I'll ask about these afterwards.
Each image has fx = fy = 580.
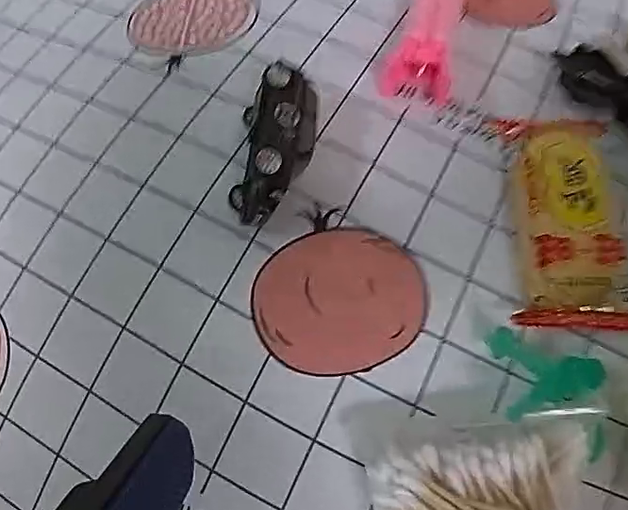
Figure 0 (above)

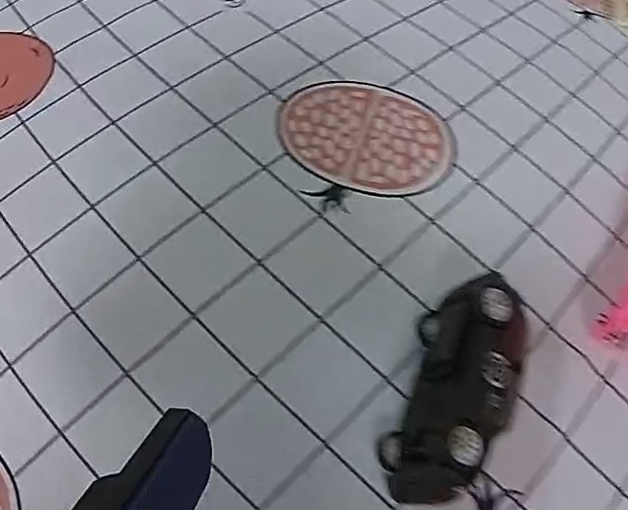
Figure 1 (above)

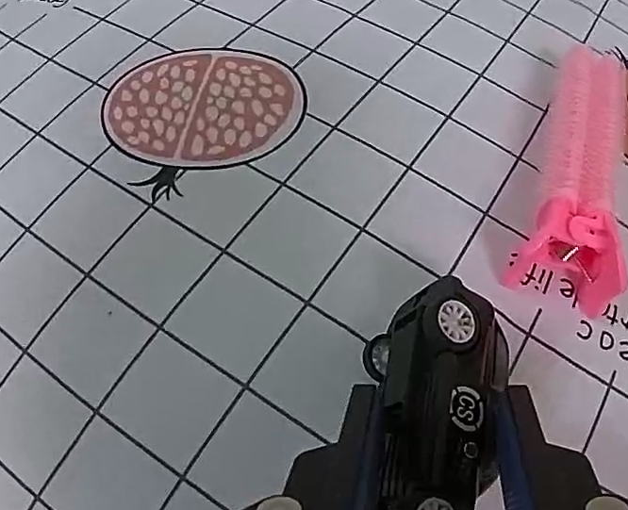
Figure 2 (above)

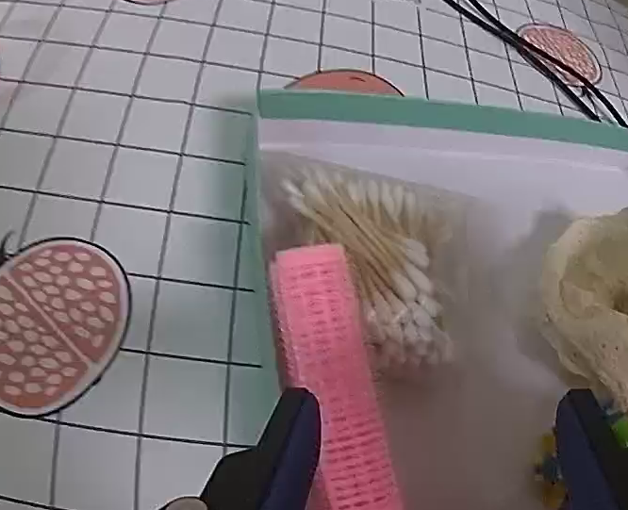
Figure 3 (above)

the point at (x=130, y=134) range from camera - 24.2 cm
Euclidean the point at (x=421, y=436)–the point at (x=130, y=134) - 17.3 cm
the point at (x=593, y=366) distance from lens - 20.2 cm
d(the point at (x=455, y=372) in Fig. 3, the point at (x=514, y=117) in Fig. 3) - 12.7 cm
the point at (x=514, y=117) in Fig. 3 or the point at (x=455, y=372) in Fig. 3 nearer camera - the point at (x=455, y=372) in Fig. 3
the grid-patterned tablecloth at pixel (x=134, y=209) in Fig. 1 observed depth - 20.5 cm
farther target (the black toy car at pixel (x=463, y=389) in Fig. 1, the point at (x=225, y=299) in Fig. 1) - the point at (x=225, y=299) in Fig. 1
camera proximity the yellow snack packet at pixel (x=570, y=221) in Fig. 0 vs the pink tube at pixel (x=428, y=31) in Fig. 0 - the yellow snack packet
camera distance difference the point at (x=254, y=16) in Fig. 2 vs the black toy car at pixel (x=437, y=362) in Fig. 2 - 10.8 cm
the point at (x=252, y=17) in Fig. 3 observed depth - 29.6 cm
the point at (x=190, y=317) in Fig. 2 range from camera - 15.8 cm
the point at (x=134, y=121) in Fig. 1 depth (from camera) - 22.5 cm
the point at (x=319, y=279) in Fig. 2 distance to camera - 16.5 cm
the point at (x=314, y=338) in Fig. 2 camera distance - 15.6 cm
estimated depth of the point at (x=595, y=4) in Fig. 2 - 24.8 cm
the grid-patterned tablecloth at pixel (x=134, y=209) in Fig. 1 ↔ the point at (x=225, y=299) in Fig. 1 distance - 5.0 cm
